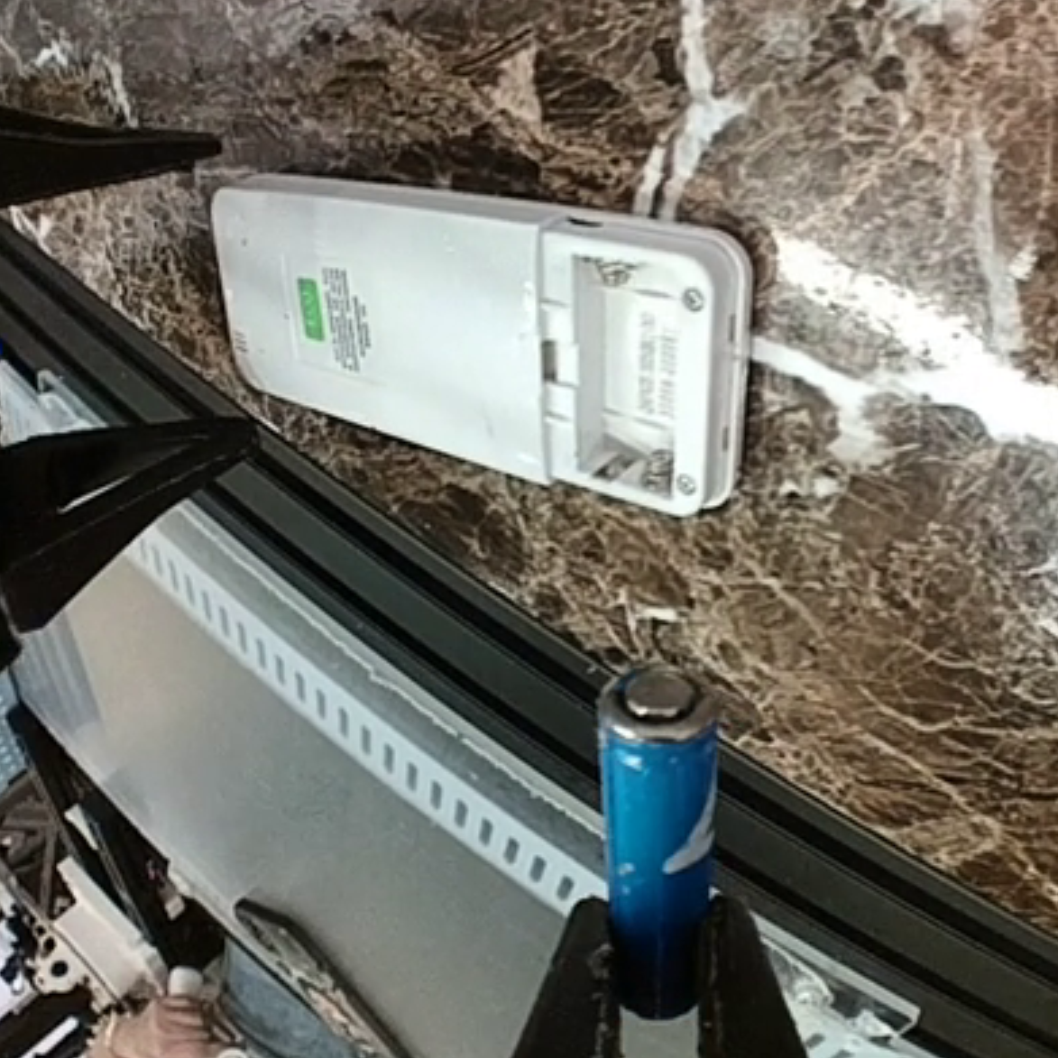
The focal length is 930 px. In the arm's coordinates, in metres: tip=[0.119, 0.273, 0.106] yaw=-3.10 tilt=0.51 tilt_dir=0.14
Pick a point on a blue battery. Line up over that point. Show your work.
Blue battery: at (658, 718)
Going straight down, the gripper lands at: (656, 934)
Error right in the picture ≈ 0.000 m
Error up in the picture ≈ 0.036 m
Picture right, in the arm's axes = (cos(yaw), sin(yaw)) = (cos(-3.10), sin(-3.10)) = (-0.999, -0.042)
Picture up, in the arm's axes = (-sin(yaw), cos(yaw)) = (0.042, -0.999)
Move = error right × picture right + error up × picture up = 0.000 × (-0.999, -0.042) + 0.036 × (0.042, -0.999) = (0.002, -0.036) m
New position = tip + move = (0.119, 0.273) + (0.002, -0.036) = (0.121, 0.237) m
Distance to move = √(0.002² + (-0.036)²) = 0.036 m
Lined up before moving (within 0.02 m)? 0.036 ≥ 0.02, so no
